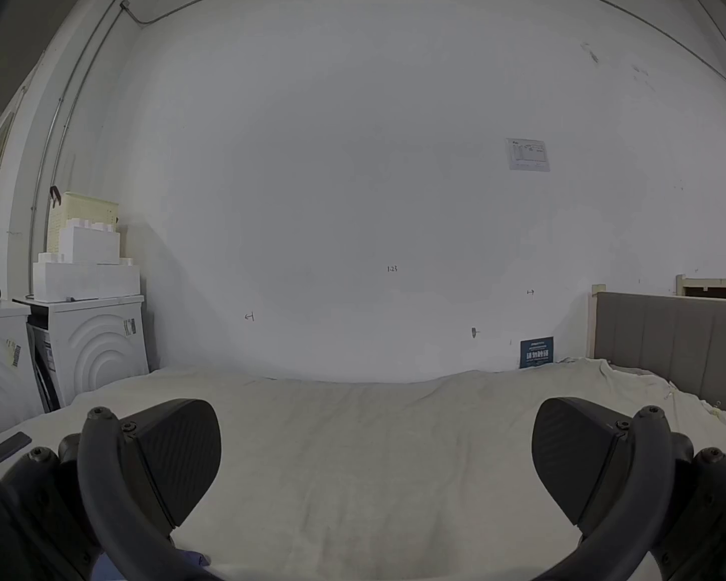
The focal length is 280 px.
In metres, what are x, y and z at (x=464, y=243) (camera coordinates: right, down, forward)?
(0.426, -0.191, 1.124)

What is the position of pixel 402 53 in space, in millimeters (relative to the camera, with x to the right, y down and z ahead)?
(188, -1192, 1084)

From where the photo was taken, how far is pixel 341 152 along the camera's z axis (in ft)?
3.761

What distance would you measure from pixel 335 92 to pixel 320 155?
0.343m

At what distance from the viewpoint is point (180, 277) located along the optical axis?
1.255 m

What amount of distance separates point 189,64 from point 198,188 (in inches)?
37.38

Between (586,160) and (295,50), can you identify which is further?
(295,50)

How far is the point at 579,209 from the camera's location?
1059mm

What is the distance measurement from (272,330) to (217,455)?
1.192 m

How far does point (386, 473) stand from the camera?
540 millimetres

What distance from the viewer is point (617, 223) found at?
1037 mm

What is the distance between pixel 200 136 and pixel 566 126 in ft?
6.363

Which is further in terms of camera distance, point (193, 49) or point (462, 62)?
point (193, 49)

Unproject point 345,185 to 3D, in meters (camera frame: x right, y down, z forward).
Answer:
(-0.076, -0.448, 1.154)

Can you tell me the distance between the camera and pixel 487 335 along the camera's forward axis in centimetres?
113.5

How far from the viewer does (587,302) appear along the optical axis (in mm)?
1076

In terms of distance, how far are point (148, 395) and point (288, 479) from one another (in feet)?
2.254

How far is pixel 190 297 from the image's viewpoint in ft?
4.109

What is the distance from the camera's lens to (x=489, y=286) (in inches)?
44.29

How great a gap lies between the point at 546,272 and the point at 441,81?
1.037 meters
